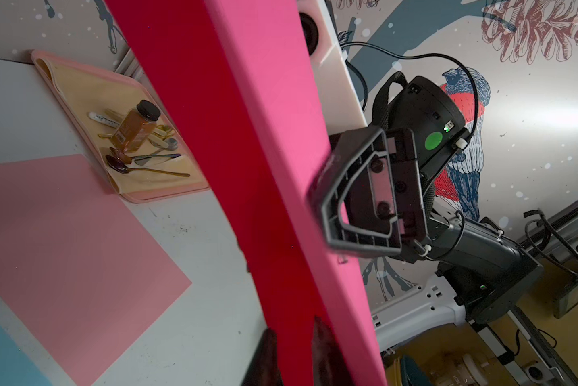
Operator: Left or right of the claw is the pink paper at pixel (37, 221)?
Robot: Left.
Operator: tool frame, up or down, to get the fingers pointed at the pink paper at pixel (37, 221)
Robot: Go down.
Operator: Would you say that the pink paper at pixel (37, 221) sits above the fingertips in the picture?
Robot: Yes.
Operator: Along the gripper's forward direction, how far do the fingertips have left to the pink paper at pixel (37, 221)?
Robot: 24.3cm ahead.
